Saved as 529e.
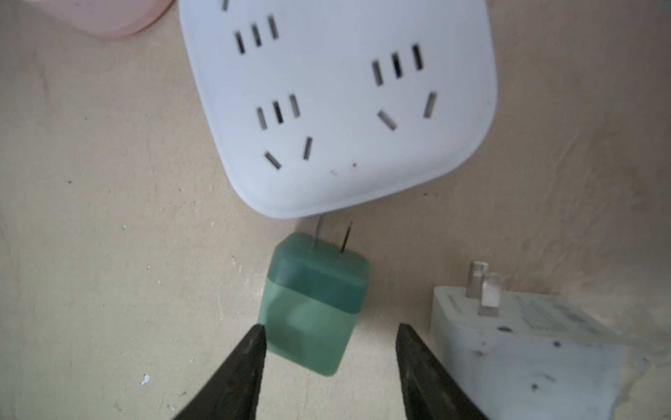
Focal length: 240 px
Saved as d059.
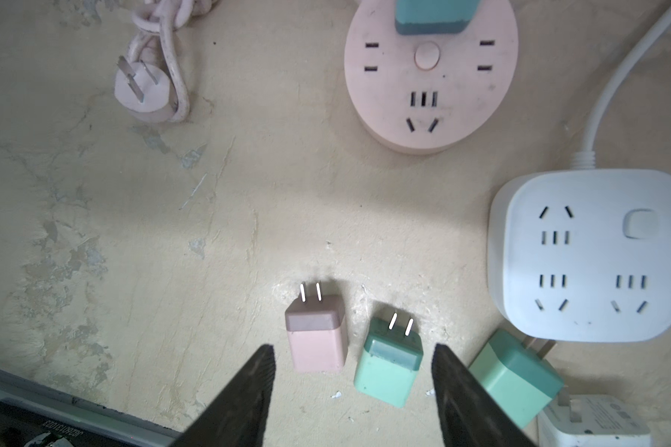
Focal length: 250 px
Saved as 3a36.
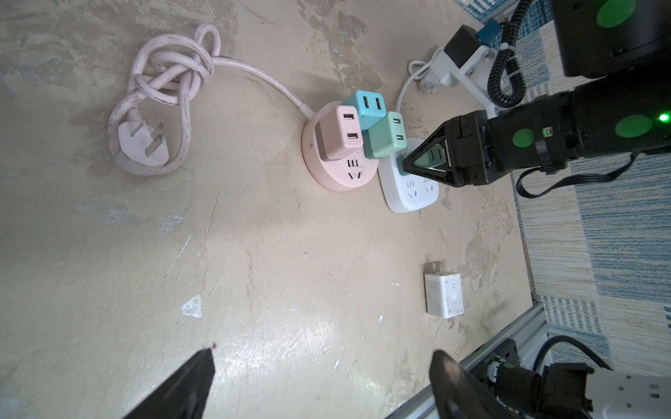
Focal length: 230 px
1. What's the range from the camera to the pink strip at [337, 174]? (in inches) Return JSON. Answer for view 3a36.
{"result_in": 10.6}
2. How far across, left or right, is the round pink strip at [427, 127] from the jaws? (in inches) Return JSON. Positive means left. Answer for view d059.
{"left_in": -1.8}
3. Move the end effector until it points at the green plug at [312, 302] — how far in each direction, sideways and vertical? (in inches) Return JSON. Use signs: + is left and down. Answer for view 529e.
{"left_in": 0.3, "down_in": -0.6}
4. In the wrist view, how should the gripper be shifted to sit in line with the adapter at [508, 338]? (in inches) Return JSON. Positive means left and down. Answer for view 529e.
{"left_in": -2.4, "down_in": -0.6}
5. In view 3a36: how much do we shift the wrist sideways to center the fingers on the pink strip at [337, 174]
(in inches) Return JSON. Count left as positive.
{"left_in": -0.8}
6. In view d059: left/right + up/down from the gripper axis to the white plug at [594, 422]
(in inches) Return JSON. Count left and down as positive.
{"left_in": -6.2, "down_in": 3.8}
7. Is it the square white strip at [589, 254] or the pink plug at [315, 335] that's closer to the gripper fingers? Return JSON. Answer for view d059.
{"result": "pink plug"}
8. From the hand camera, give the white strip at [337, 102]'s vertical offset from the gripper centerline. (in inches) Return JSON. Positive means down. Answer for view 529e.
{"down_in": -3.2}
